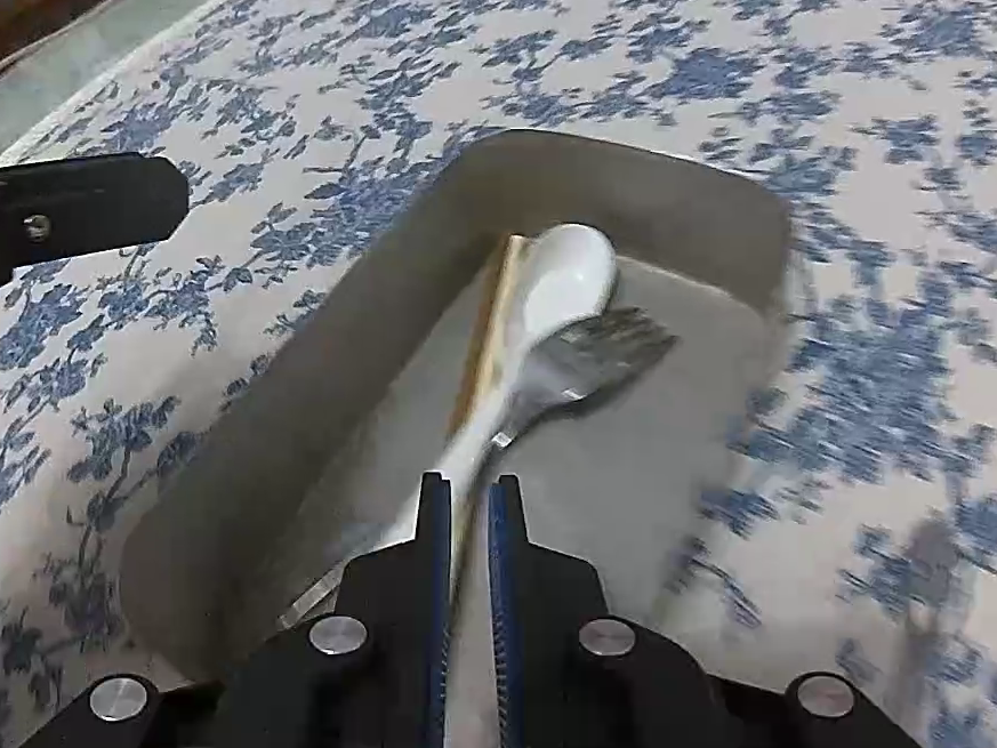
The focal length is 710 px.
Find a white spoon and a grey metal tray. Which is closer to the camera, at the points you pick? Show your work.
White spoon: at (568, 268), depth ≈ 25.1 cm
Grey metal tray: at (300, 474), depth ≈ 22.2 cm
Compare the depths: 22.2 < 25.1
Closer: grey metal tray
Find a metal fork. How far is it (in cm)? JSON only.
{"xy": [586, 361], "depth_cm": 22.1}
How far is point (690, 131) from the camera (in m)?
0.319
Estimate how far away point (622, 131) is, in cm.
32.8
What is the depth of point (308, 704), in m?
0.067
